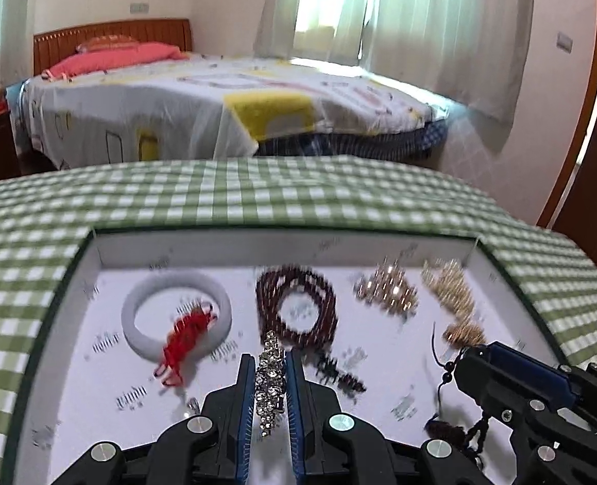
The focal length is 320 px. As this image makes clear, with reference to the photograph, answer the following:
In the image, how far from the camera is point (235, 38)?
2.04 m

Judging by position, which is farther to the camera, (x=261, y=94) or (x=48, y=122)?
(x=48, y=122)

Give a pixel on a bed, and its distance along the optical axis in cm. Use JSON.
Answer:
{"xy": [226, 100], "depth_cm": 46.6}

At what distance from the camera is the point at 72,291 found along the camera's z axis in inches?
6.09

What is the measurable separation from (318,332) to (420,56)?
1.68m

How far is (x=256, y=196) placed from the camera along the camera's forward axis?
32.5 cm

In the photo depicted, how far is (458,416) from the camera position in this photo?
151 millimetres

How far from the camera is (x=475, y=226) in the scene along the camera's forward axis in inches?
14.38

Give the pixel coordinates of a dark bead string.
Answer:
(298, 300)

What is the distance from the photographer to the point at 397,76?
1.48 metres

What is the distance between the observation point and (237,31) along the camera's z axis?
78.89 inches

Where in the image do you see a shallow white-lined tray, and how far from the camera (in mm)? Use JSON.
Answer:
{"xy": [174, 249], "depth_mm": 212}

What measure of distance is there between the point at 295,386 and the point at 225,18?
272.0 centimetres

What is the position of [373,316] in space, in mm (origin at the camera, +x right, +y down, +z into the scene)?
(52, 50, 210)

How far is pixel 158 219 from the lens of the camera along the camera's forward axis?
10.76 inches

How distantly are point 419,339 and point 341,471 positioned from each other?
0.16 metres

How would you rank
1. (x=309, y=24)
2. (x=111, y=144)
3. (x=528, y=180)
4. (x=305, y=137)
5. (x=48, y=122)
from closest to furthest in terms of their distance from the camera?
(x=305, y=137) → (x=111, y=144) → (x=48, y=122) → (x=528, y=180) → (x=309, y=24)

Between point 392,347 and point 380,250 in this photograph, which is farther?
point 380,250

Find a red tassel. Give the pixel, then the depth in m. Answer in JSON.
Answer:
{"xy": [181, 342], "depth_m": 0.144}

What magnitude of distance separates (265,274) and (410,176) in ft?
1.29

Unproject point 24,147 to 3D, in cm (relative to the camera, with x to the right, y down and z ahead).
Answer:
(-175.9, -71.6, 142.7)

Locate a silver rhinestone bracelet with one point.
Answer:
[271,383]
